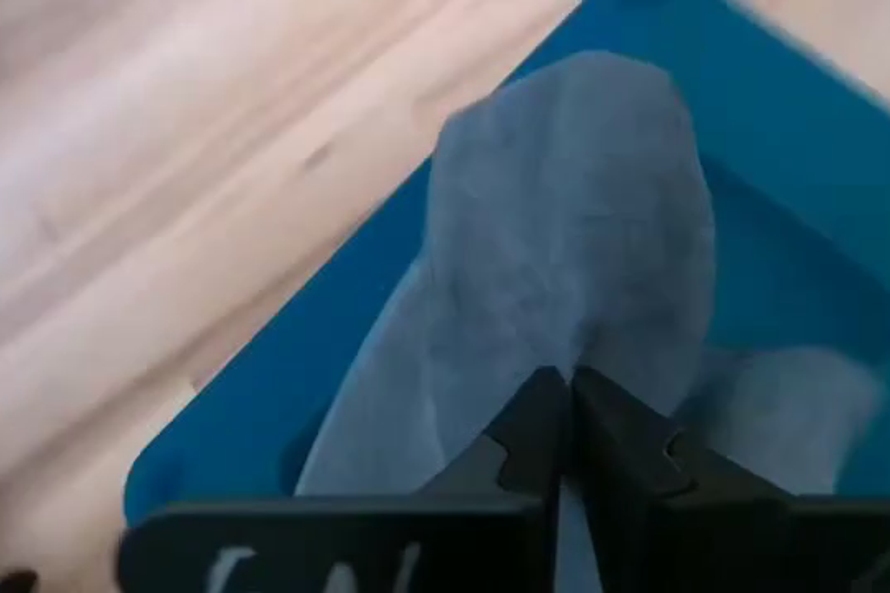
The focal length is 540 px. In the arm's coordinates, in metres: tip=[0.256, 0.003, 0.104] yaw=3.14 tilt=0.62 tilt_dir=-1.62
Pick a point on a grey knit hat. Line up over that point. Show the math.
Grey knit hat: at (564, 231)
Going straight down, the gripper lands at: (535, 425)
Gap right in the picture: about 0.001 m
Gap up in the picture: about 0.040 m
Picture right, in the arm's axes = (cos(yaw), sin(yaw)) = (cos(3.14), sin(3.14)) = (-1.000, 0.002)
Picture up, in the arm's axes = (-sin(yaw), cos(yaw)) = (-0.002, -1.000)
Move = gap right * picture right + gap up * picture up = 0.001 * (-1.000, 0.002) + 0.040 * (-0.002, -1.000) = (-0.001, -0.040) m
Goal = tip + move = (0.256, 0.003) + (-0.001, -0.040) = (0.255, -0.037) m
Length of the move = sqrt((-0.001)^2 + (-0.040)^2) = 0.040 m
Already lined up (within 0.02 m)? 0.040 >= 0.02, so no
